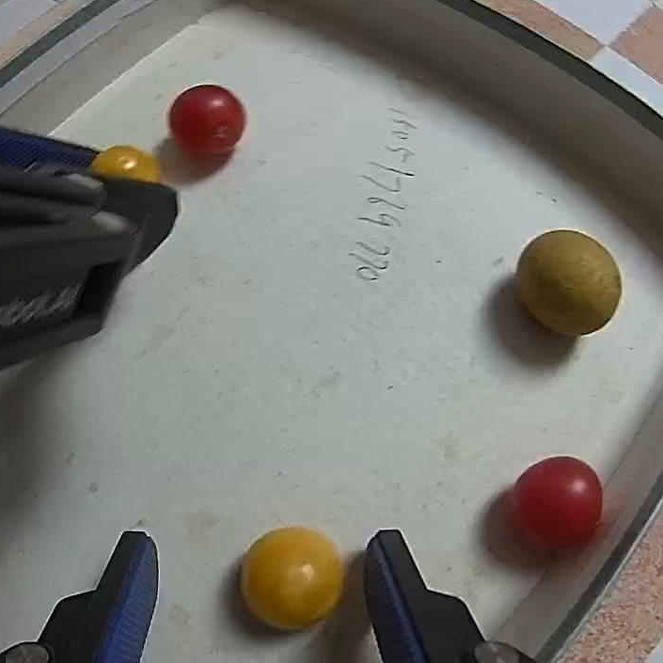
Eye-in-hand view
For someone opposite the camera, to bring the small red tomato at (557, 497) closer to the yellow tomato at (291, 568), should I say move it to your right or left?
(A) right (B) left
(A) right
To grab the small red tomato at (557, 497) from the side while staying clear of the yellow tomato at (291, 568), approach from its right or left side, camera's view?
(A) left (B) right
(B) right
